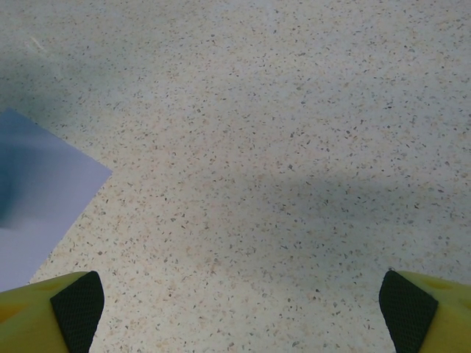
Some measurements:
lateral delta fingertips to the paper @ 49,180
My estimate is 19.5cm left.
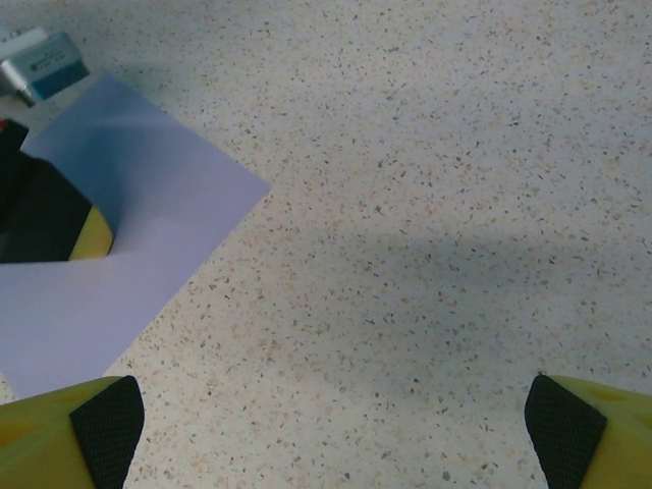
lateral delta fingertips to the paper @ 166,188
My estimate is 11.4cm left.
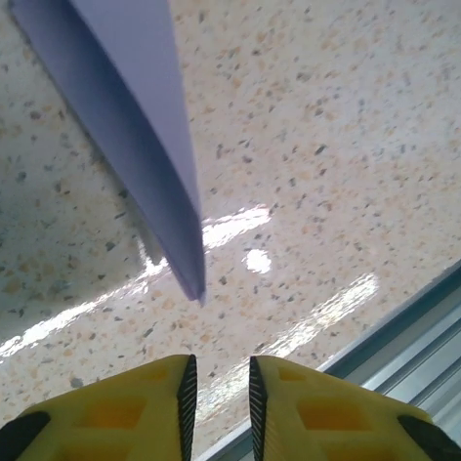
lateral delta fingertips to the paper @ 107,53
My estimate is 3.4cm left.
